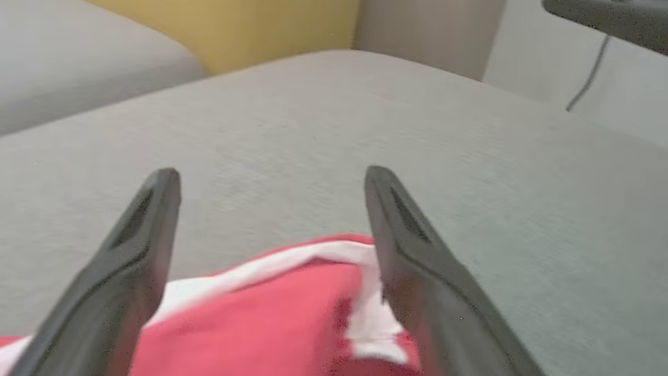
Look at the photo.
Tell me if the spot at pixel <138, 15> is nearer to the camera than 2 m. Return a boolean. True
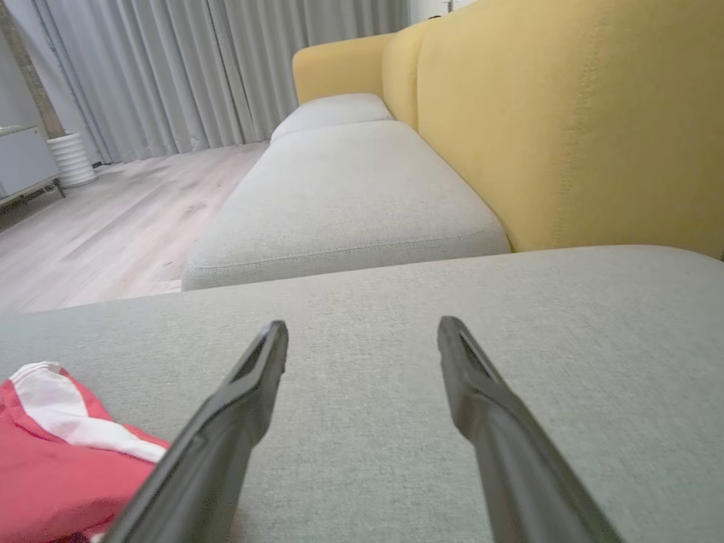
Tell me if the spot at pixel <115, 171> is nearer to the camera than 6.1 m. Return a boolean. True
